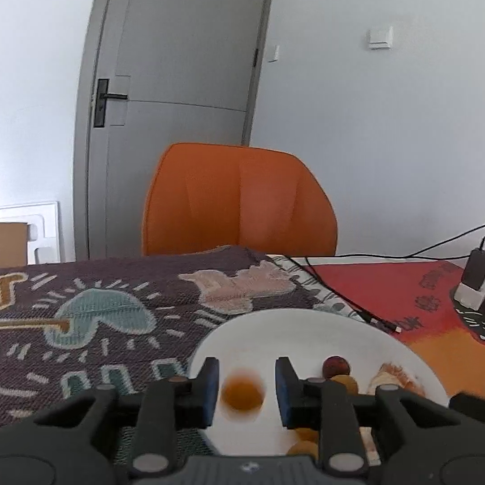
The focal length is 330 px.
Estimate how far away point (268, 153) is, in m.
0.797
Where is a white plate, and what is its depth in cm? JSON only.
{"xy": [251, 341], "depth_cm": 28.1}
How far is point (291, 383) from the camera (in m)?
0.112
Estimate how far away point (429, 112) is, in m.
0.727
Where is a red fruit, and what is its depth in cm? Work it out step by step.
Position in the image: (336, 365)
Edges: (321, 369), (349, 363)
Size in pixels = √((349 − 321)² + (369 − 363)²) = 29 px
True size ≈ 2.4 cm
Depth = focal length × true size / size in pixels = 330 × 2.4 / 29 = 27.3 cm
